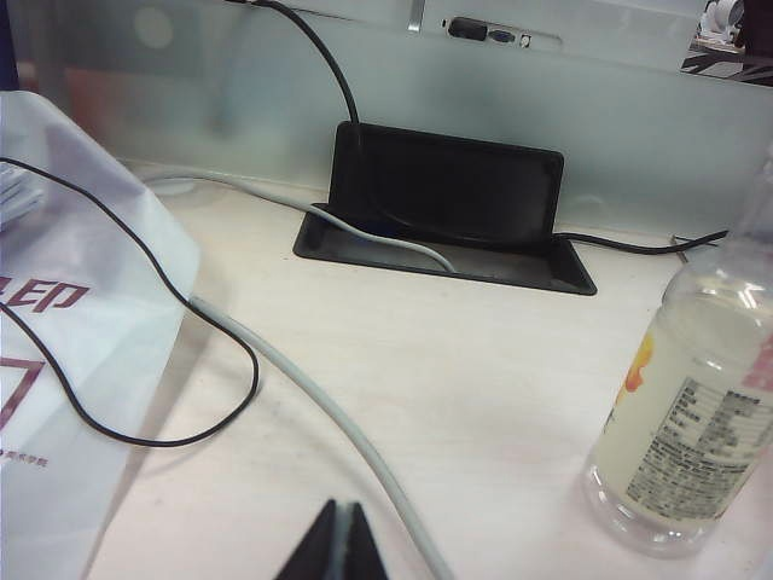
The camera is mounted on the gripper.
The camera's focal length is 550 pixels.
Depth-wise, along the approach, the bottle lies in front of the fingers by 10.7 cm.
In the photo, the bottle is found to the right of the gripper.
